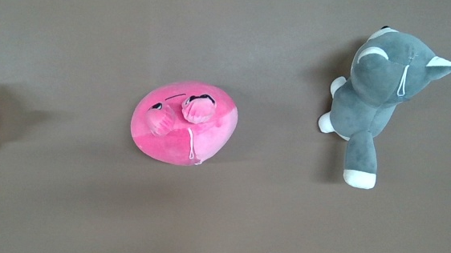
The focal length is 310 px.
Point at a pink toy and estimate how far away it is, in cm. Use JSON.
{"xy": [184, 122], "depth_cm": 47.9}
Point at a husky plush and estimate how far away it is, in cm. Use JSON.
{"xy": [392, 66], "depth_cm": 45.8}
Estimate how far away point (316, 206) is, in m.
0.657
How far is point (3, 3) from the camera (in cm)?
60.3
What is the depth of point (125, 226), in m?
0.679
